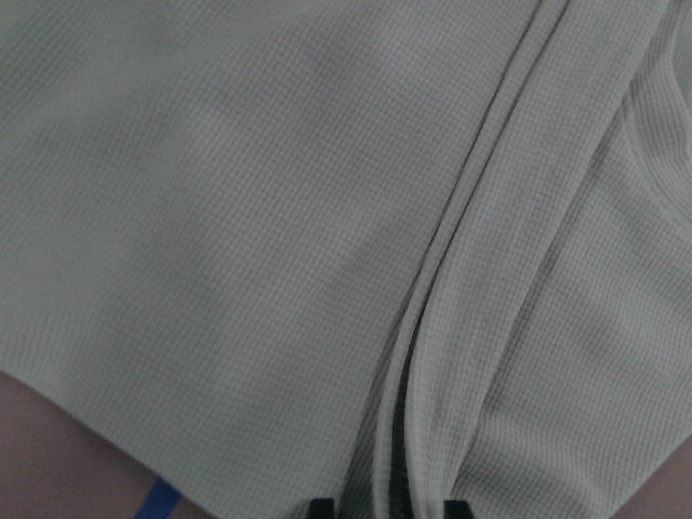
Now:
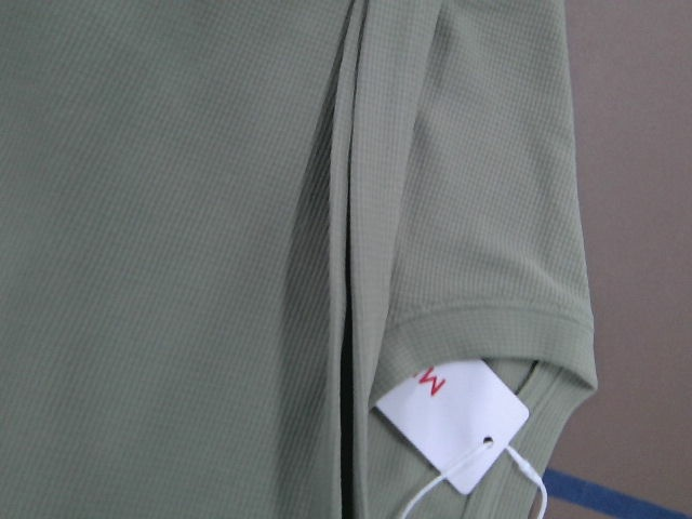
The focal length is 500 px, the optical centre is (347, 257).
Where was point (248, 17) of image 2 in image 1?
out of view
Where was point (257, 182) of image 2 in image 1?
out of view
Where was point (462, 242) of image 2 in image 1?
out of view
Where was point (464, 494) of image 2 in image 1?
out of view
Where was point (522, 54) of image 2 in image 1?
out of view
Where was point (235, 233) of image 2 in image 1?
out of view
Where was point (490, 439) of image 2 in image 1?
out of view
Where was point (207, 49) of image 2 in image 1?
out of view
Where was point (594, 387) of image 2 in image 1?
out of view
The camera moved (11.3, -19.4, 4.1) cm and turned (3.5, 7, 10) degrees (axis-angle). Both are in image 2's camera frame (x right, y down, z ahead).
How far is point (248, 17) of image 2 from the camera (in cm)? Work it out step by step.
In image 1: out of view, so can't triangulate
Estimated depth ≈ 19.1 cm
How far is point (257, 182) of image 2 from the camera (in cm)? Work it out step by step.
In image 1: out of view, so can't triangulate
Estimated depth ≈ 18.3 cm
